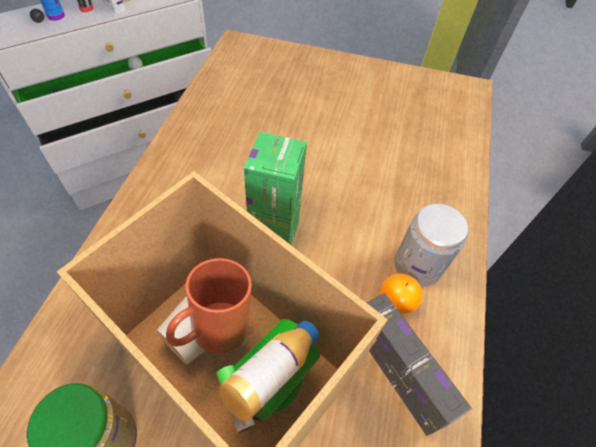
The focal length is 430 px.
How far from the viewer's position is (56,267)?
5.190ft

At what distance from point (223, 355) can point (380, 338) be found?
23.0 cm

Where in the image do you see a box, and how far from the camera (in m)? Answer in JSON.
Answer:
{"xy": [415, 372], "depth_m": 0.552}

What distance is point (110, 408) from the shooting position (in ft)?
1.567

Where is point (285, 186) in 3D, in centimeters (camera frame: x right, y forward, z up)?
(-1.8, 58.8, 5.1)

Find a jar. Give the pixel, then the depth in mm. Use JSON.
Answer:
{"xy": [431, 243], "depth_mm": 622}

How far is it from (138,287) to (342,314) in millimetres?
291

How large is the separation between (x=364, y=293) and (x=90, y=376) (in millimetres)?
436

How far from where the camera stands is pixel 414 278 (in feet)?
2.211

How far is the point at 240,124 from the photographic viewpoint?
0.917 meters

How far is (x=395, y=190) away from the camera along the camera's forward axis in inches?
32.91

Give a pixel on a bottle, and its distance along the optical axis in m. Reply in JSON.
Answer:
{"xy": [267, 371], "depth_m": 0.455}

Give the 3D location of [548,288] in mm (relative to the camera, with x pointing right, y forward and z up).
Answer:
(670, 1182, -174)

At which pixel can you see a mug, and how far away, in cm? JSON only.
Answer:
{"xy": [216, 294], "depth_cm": 56.9}

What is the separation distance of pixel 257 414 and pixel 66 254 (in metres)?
1.383

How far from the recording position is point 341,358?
59.4 centimetres

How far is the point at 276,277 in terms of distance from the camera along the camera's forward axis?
0.566 meters

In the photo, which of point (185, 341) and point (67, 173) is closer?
point (185, 341)

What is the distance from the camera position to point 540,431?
1041 millimetres

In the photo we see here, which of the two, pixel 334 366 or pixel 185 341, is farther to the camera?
pixel 334 366

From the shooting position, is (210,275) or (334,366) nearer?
(210,275)
